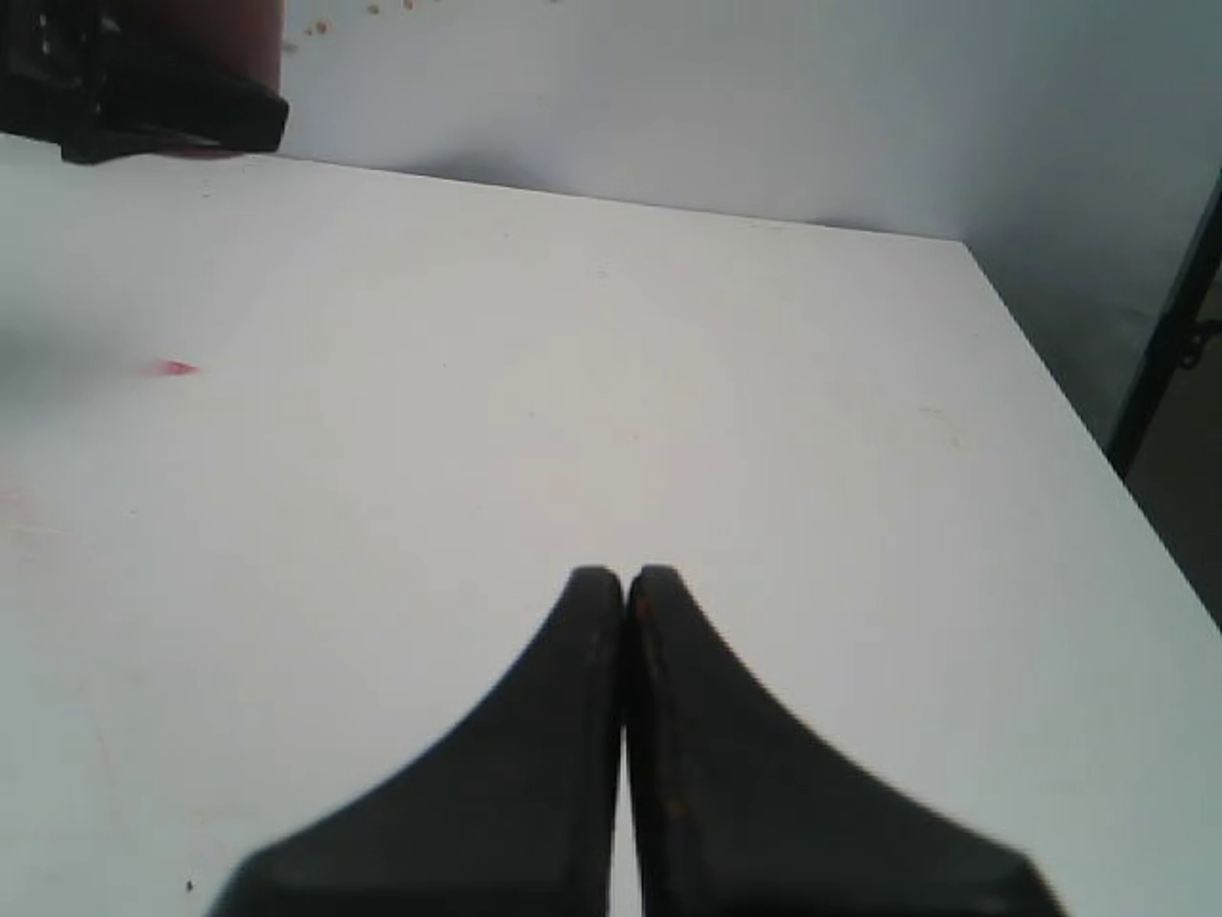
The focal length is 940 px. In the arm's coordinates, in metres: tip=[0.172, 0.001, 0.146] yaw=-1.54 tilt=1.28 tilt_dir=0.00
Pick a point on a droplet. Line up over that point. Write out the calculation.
Droplet: at (176, 369)
Going straight down, the gripper lands: below the picture
Error right in the picture ≈ -0.189 m
Error up in the picture ≈ 0.308 m
Picture right, in the arm's axes = (cos(yaw), sin(yaw)) = (cos(-1.54), sin(-1.54)) = (0.031, -1.000)
Picture up, in the arm's axes = (-sin(yaw), cos(yaw)) = (1.000, 0.031)
Move = error right * picture right + error up * picture up = -0.189 * (0.031, -1.000) + 0.308 * (1.000, 0.031) = (0.302, 0.199) m
New position = tip + move = (0.172, 0.001) + (0.302, 0.199) = (0.474, 0.200) m
Distance to move = sqrt(0.302^2 + 0.199^2) = 0.362 m
Already lined up (within 0.02 m)? 0.362 >= 0.02, so no
